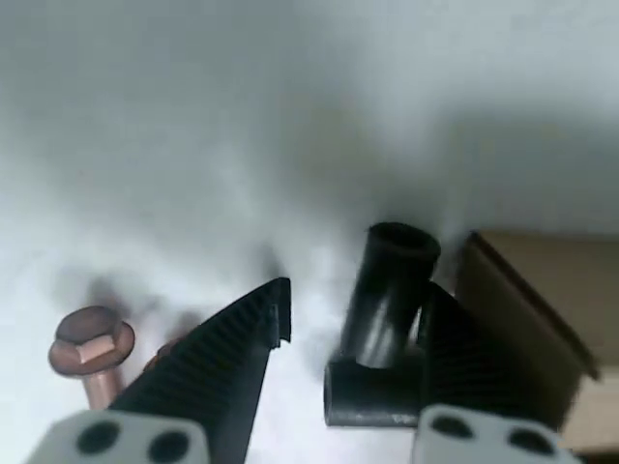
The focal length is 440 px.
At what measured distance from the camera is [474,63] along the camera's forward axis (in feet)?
0.374

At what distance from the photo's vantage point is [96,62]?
0.105 meters

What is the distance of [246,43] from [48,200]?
2.64 inches

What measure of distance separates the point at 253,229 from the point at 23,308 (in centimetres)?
7.3

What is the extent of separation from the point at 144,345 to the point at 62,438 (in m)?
0.068

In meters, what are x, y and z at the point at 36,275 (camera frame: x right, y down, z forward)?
(-0.078, 0.014, 0.127)

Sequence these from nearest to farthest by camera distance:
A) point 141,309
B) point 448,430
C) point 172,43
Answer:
1. point 448,430
2. point 172,43
3. point 141,309

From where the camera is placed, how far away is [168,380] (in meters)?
0.093

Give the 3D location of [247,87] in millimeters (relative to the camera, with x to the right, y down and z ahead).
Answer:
(-15, -35, 111)

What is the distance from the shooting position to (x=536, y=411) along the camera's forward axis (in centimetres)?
8.0

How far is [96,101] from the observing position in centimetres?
10.9

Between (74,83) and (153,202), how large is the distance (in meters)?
0.034

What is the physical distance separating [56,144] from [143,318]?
57 mm

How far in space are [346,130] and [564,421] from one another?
3.19 inches

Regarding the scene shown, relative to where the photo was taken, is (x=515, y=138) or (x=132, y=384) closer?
(x=132, y=384)

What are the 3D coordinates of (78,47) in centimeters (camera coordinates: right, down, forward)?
(-5.3, -4.2, 10.3)

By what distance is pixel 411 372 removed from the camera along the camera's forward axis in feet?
0.419

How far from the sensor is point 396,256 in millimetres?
105

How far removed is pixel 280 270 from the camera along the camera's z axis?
13.4 cm

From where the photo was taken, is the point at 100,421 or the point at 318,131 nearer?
the point at 100,421

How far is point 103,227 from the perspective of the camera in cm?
12.3

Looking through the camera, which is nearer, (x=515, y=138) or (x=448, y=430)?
(x=448, y=430)

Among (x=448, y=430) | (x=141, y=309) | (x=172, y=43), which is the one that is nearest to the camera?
(x=448, y=430)
